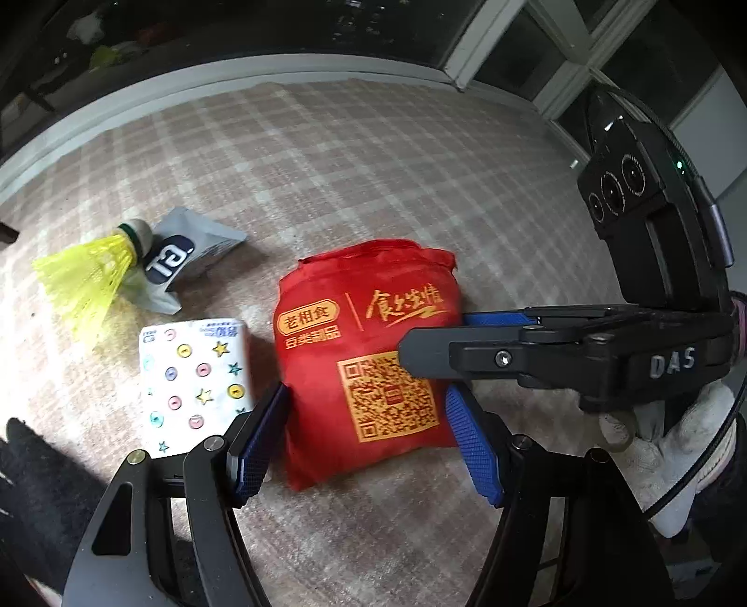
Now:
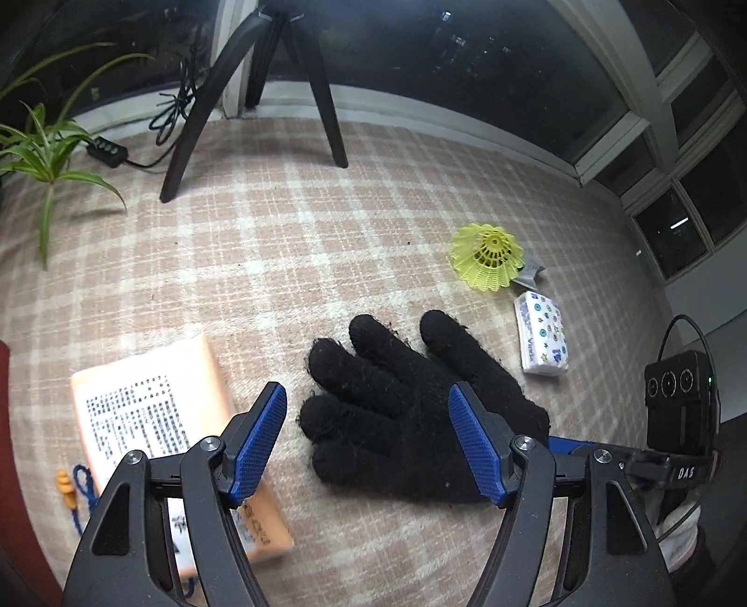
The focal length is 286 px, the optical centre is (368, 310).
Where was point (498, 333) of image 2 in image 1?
[127, 414]
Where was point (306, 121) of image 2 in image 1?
[15, 194]
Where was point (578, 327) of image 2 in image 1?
hidden
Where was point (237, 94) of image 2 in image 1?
out of view
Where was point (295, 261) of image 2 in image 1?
out of view
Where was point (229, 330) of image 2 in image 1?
out of view
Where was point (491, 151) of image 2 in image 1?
[258, 85]
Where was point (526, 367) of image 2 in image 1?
hidden
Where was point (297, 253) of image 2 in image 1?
out of view
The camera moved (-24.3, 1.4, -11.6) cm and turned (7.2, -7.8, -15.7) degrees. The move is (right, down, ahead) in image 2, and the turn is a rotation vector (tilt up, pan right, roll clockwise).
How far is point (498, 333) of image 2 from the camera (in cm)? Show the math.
Match in image 1: (127, 414)
Lens distortion: too large to triangulate
Depth by eye: about 23.2 cm
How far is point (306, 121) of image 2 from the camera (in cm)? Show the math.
Match in image 1: (15, 194)
Lens distortion: too large to triangulate
Depth by eye: about 27.1 cm
